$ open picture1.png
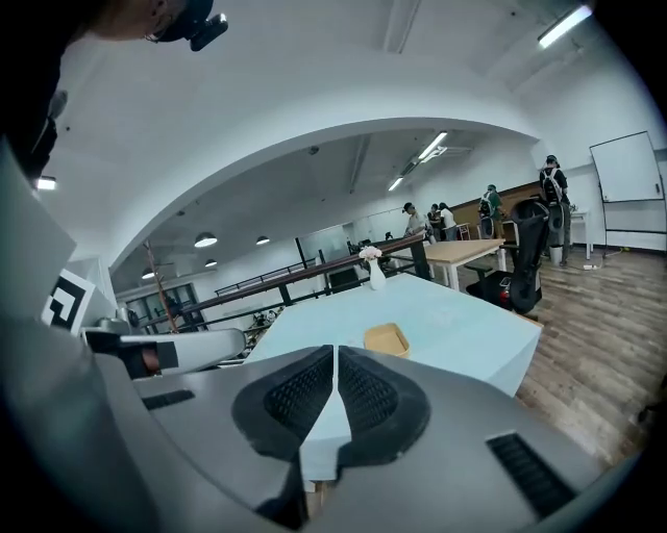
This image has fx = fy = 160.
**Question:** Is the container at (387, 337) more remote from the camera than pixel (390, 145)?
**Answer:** No

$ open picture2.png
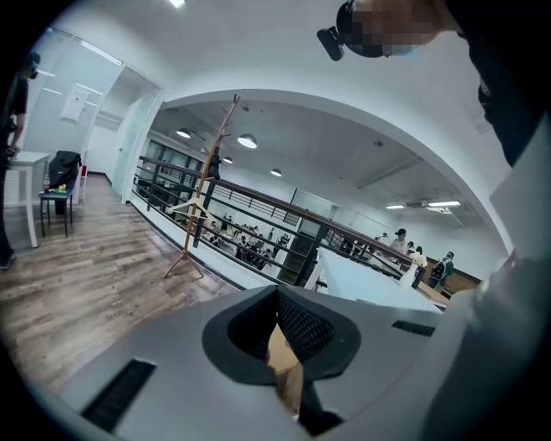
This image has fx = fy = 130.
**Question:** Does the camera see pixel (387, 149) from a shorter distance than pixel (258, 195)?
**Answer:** No

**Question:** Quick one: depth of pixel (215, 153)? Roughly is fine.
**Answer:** Around 0.9 metres

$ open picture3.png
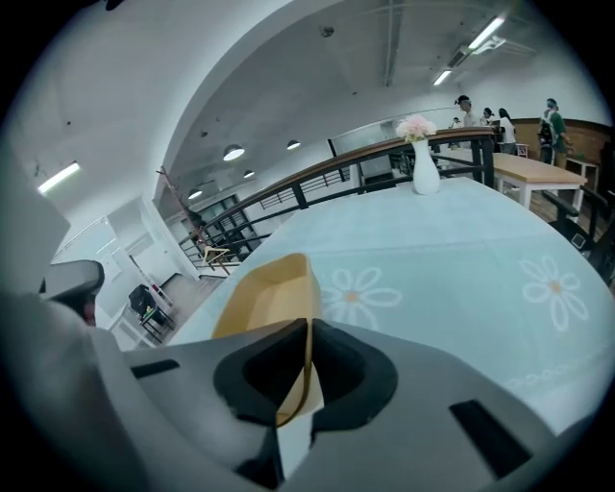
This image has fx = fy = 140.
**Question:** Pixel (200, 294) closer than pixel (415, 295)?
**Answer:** No

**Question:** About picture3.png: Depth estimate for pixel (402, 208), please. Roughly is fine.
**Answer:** Around 0.4 metres

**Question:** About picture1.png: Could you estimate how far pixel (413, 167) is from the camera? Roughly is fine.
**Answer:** Around 3.8 metres

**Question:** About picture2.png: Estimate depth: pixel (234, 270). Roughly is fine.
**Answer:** Around 1.4 metres

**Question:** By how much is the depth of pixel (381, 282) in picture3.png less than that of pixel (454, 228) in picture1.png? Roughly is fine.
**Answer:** 3.4 metres

